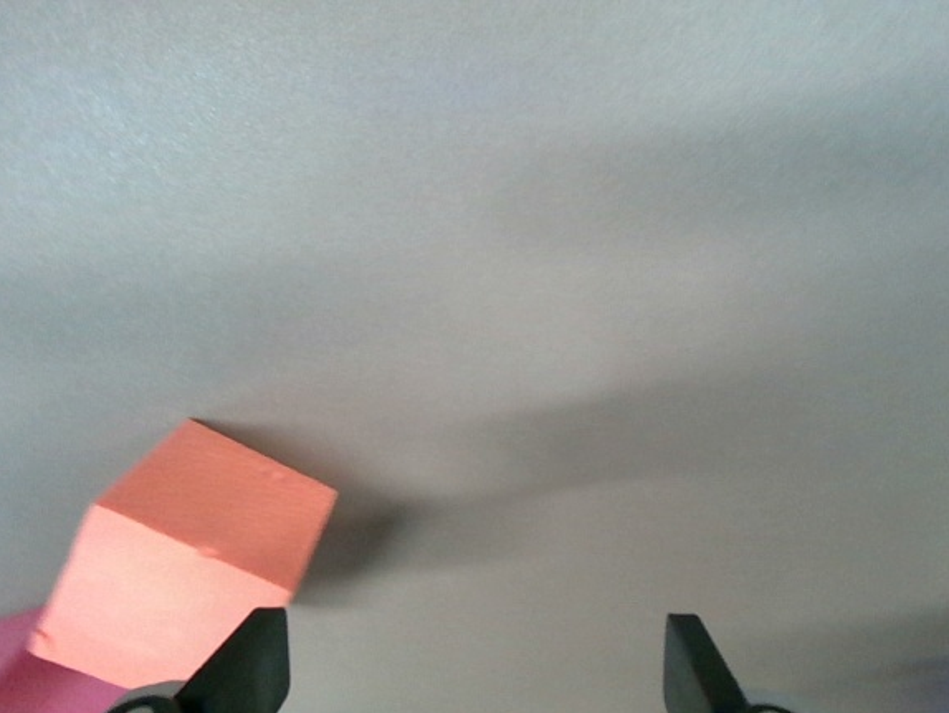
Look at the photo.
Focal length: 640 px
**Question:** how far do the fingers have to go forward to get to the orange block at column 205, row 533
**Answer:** 0.026 m.

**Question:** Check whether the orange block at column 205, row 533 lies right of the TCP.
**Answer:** No.

